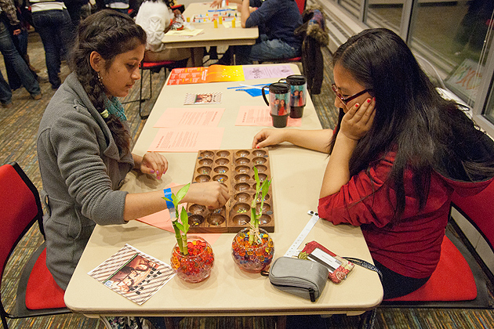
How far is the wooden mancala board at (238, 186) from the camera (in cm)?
119.1
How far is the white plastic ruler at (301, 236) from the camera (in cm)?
103.4
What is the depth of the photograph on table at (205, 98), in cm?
195.7
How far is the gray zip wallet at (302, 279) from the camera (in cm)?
84.7
